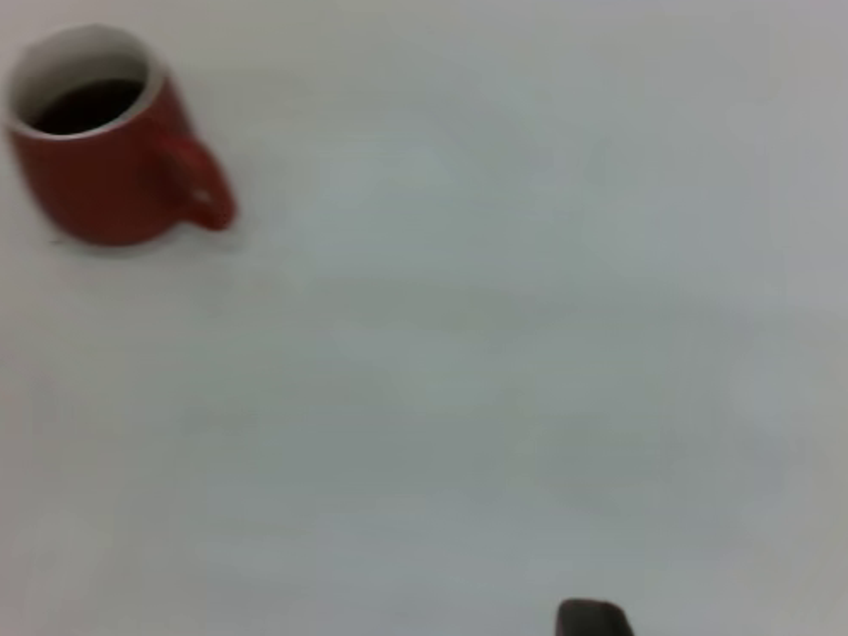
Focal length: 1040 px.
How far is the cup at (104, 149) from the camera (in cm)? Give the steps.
Actual span ≈ 9.5 cm
Edges: (29, 192), (182, 106)
Span in the image = sqrt((182 - 29)^2 + (192 - 106)^2) = 176 px
Depth = focal length * actual span / span in the image = 1040 * 9.5 / 176 = 56.1 cm
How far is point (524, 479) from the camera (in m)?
0.52
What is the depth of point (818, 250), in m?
0.58
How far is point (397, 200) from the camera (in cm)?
60.3
